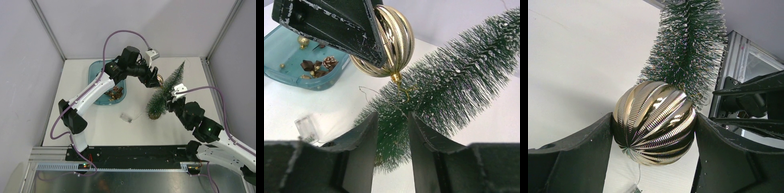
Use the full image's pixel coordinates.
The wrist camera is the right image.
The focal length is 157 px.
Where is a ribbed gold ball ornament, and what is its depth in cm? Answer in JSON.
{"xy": [654, 122], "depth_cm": 11.4}
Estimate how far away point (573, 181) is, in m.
0.072
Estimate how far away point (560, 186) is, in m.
0.066
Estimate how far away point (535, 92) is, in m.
0.386
